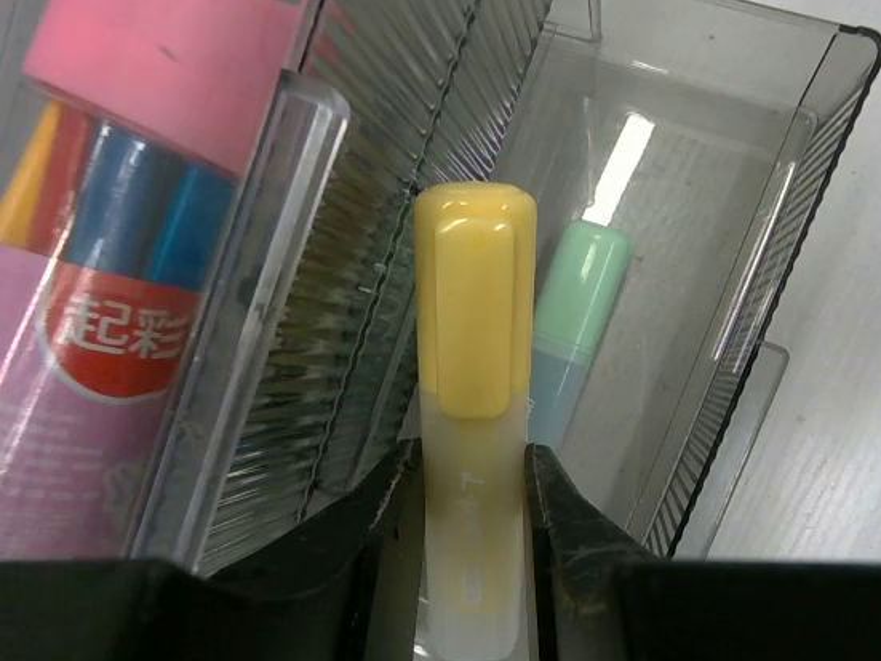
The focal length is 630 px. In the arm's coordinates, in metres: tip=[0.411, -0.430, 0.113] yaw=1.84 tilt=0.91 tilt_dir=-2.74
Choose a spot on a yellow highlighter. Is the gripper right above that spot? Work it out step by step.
Yellow highlighter: at (469, 335)
Going straight down, the gripper lands at: (477, 459)
Offset right in the picture ≈ 0.004 m
Offset up in the picture ≈ 0.027 m
Picture right, in the arm's axes = (cos(yaw), sin(yaw)) = (cos(1.84), sin(1.84)) = (-0.266, 0.964)
Picture up, in the arm's axes = (-sin(yaw), cos(yaw)) = (-0.964, -0.266)
Move = offset right * picture right + offset up * picture up = 0.004 * (-0.266, 0.964) + 0.027 * (-0.964, -0.266) = (-0.027, -0.003) m
Target = tip + move = (0.411, -0.430) + (-0.027, -0.003) = (0.384, -0.433) m
Length of the move = sqrt((-0.027)^2 + (-0.003)^2) = 0.027 m
Lined up (within 0.02 m)? 0.027 >= 0.02, so no
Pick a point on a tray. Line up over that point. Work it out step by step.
Tray: at (752, 239)
Going straight down, the gripper lands at: (477, 459)
Offset right in the picture ≈ 0.080 m
Offset up in the picture ≈ 0.070 m
Picture right, in the arm's axes = (cos(yaw), sin(yaw)) = (cos(1.84), sin(1.84)) = (-0.266, 0.964)
Picture up, in the arm's axes = (-sin(yaw), cos(yaw)) = (-0.964, -0.266)
Move = offset right * picture right + offset up * picture up = 0.080 * (-0.266, 0.964) + 0.070 * (-0.964, -0.266) = (-0.089, 0.058) m
Target = tip + move = (0.411, -0.430) + (-0.089, 0.058) = (0.322, -0.372) m
Length of the move = sqrt((-0.089)^2 + 0.058^2) = 0.106 m
Lined up already (within 0.02 m)? 0.106 >= 0.02, so no
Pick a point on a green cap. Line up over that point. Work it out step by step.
Green cap: at (576, 303)
Going straight down, the gripper lands at: (477, 459)
Offset right in the picture ≈ 0.018 m
Offset up in the picture ≈ 0.050 m
Picture right, in the arm's axes = (cos(yaw), sin(yaw)) = (cos(1.84), sin(1.84)) = (-0.266, 0.964)
Picture up, in the arm's axes = (-sin(yaw), cos(yaw)) = (-0.964, -0.266)
Move = offset right * picture right + offset up * picture up = 0.018 * (-0.266, 0.964) + 0.050 * (-0.964, -0.266) = (-0.053, 0.004) m
Target = tip + move = (0.411, -0.430) + (-0.053, 0.004) = (0.358, -0.426) m
Length of the move = sqrt((-0.053)^2 + 0.004^2) = 0.053 m
Lined up already (within 0.02 m)? 0.053 >= 0.02, so no
